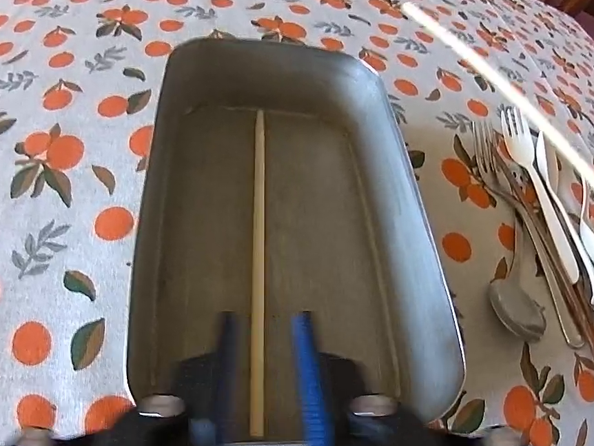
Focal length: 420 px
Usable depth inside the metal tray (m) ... 0.05
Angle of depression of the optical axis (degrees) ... 54
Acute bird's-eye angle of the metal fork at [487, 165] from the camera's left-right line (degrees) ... 80
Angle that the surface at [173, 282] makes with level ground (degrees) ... 5
